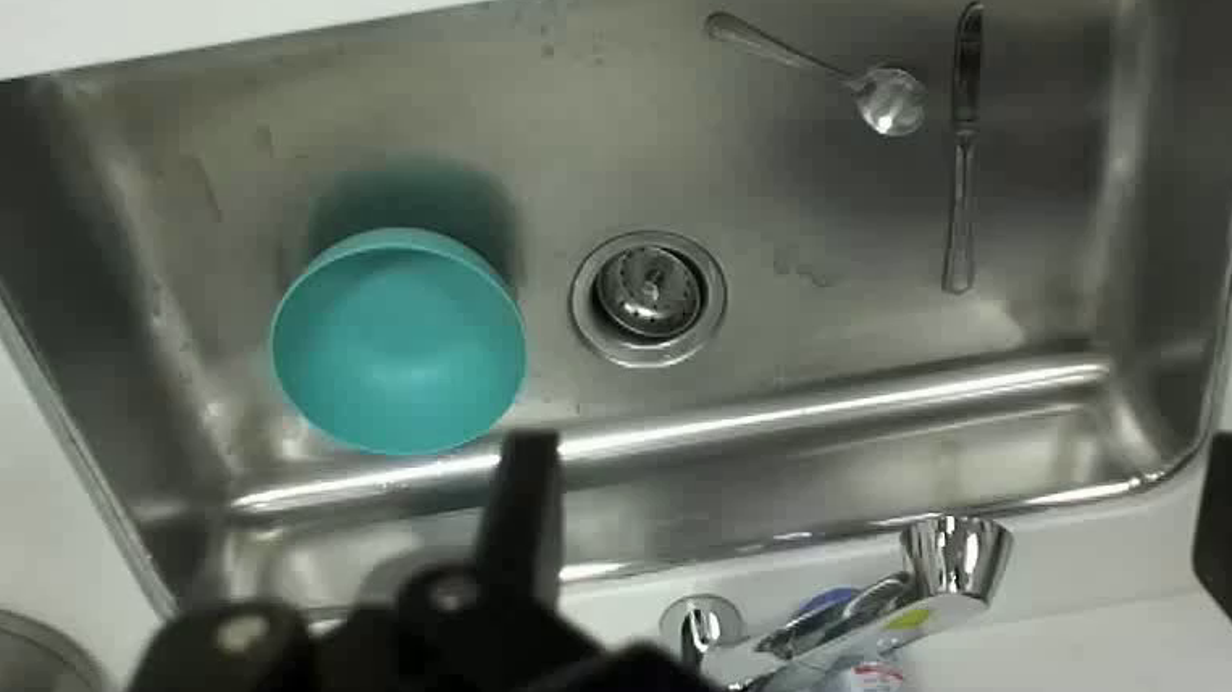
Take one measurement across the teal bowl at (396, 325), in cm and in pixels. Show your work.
Real size ≈ 17.0 cm
Opposite edges: (270, 341), (525, 341)
Size in the image = 525 - 270 = 255 px
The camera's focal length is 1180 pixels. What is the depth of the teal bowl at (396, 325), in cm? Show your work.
Distance from the camera = focal length * real size / size in the image = 1180 * 17.0 / 255 = 78.7 cm
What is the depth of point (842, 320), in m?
0.89
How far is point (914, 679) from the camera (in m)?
0.86
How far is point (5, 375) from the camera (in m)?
0.69
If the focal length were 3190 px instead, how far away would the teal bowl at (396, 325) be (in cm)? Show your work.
Distance from the camera = focal length * real size / size in the image = 3190 * 17.0 / 255 = 212.7 cm
